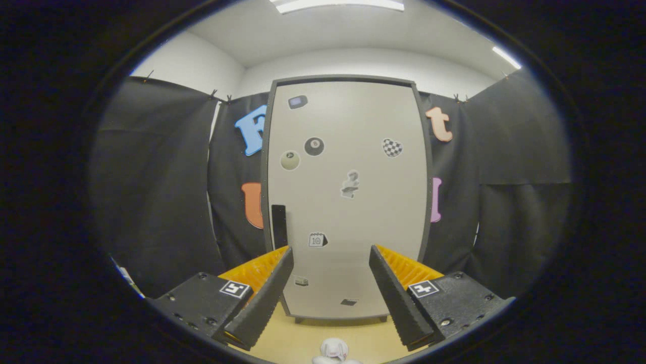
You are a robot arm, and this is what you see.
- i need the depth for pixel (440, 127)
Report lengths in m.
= 0.788
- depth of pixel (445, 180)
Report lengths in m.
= 0.796
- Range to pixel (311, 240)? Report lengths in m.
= 0.354
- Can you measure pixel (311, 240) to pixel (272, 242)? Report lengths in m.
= 0.099
